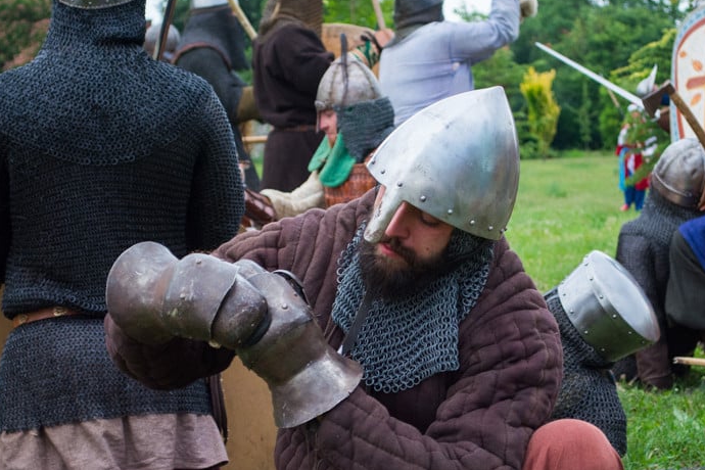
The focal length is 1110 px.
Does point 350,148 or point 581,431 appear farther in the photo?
point 350,148

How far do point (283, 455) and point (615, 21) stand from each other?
112ft

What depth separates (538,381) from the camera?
2.23 m

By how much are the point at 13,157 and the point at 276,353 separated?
126 centimetres

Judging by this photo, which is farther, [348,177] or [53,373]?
[348,177]

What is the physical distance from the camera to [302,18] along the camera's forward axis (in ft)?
22.2

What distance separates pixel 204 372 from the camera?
7.76ft

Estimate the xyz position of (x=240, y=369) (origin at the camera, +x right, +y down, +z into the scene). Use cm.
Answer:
(-36, 43, 361)

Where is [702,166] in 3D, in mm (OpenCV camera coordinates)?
(1858, -366, 5871)

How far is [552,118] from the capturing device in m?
32.7

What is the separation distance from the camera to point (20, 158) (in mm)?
2950

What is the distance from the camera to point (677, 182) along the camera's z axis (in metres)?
5.91

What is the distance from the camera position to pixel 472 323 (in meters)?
2.32

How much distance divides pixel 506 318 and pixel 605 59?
1275 inches

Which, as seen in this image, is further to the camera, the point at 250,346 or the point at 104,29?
the point at 104,29

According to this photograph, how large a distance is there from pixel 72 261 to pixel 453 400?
49.3 inches

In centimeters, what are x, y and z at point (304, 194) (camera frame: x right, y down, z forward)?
(-23, -19, 533)

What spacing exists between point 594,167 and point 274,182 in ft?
69.7

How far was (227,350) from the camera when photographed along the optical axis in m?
2.35

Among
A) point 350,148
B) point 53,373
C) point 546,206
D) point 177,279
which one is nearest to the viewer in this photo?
point 177,279

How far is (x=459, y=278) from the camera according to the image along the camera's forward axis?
2.36 meters

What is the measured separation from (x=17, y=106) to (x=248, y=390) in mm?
1205

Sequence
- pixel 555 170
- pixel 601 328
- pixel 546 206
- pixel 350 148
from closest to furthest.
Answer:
pixel 601 328 → pixel 350 148 → pixel 546 206 → pixel 555 170
